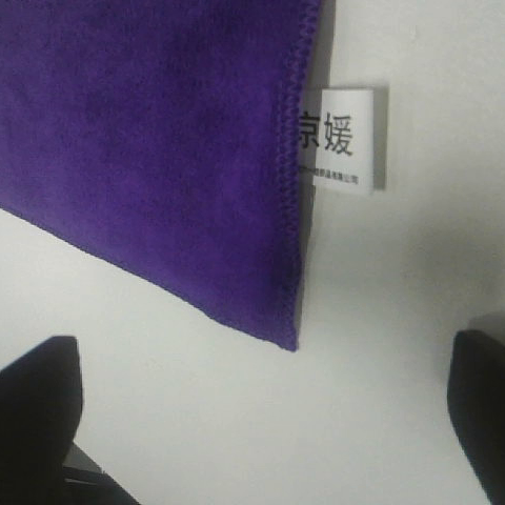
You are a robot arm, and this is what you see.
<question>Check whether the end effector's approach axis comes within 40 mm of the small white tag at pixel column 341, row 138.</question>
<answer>No</answer>
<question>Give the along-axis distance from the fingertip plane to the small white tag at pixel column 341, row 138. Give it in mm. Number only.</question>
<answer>20</answer>
